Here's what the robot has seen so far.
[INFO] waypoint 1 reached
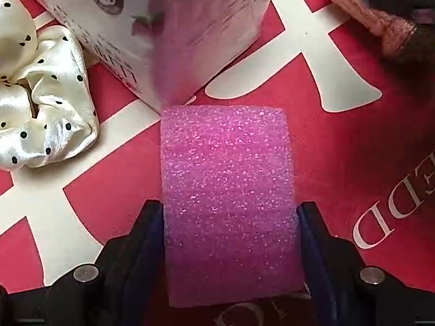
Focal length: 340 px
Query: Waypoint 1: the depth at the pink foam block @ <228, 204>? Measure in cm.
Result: 12.2 cm
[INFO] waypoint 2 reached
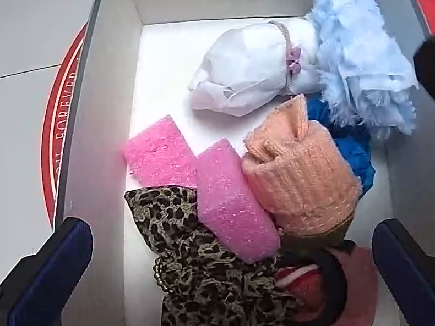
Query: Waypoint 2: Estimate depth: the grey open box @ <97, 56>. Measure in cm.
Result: 19.2 cm
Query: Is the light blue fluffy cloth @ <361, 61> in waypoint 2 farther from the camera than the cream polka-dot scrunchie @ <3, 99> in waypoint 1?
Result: yes
